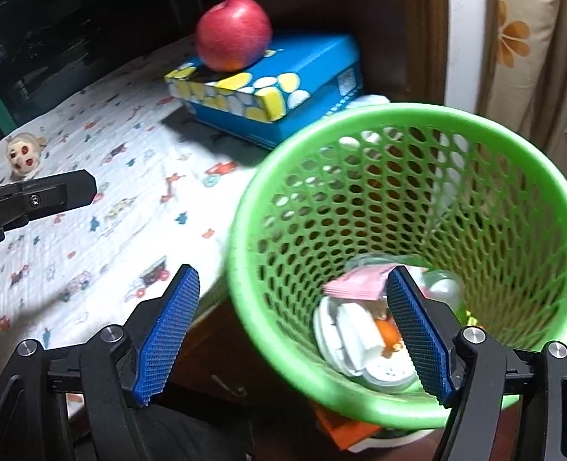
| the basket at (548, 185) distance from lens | 18.9 centimetres. |
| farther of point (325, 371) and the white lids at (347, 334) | The white lids at (347, 334). |
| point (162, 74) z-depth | 64.0 centimetres. |
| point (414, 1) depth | 24.2 centimetres. |
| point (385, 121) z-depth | 27.7 centimetres. |
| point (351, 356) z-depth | 29.1 centimetres. |
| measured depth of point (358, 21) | 30.1 centimetres. |
